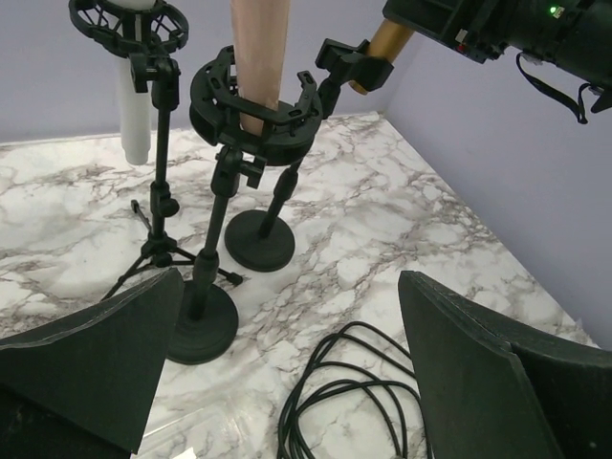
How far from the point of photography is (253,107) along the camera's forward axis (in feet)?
0.900

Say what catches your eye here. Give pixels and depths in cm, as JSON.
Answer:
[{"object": "white microphone", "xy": [134, 115], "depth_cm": 38.1}, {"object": "tripod", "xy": [158, 253], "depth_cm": 44.9}]

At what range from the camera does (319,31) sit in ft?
2.277

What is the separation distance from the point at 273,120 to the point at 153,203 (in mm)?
190

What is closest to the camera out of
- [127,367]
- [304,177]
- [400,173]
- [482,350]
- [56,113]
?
[482,350]

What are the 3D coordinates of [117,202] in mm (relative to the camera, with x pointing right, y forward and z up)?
(-279, 542, 46)

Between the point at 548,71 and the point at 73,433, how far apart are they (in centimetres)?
86.4

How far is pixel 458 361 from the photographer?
0.300 feet

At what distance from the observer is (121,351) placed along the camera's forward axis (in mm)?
101

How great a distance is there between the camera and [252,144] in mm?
283

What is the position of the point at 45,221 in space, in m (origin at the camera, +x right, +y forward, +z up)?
(-0.346, 0.487, 0.017)

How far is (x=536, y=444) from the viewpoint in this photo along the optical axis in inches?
2.57

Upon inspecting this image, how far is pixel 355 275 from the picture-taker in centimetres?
60.6

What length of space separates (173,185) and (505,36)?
48.8 centimetres

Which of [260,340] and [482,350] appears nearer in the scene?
[482,350]

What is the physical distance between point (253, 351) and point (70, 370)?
0.411 meters

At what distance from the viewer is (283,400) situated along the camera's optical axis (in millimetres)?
448

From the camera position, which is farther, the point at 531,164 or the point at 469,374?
the point at 531,164
